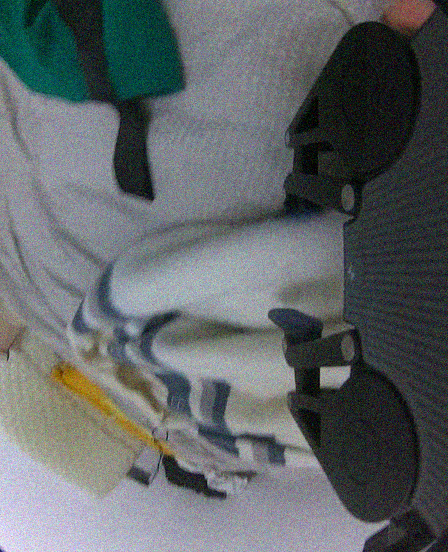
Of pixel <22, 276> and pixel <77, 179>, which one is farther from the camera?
Pixel <22, 276> is further away.
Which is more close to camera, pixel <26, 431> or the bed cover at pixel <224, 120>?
The nearer one is the bed cover at pixel <224, 120>.
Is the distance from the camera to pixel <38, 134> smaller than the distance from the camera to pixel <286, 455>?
yes
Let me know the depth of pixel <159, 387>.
Depth: 44.0cm.
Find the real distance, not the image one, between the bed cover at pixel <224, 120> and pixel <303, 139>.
~8.2cm
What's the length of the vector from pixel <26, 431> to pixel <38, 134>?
Roughly 112.0cm in a straight line.
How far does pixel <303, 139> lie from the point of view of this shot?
Approximately 7.4cm.
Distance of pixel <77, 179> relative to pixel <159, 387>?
My estimate is 38.4cm.
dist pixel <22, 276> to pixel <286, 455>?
Estimated: 68.5cm.
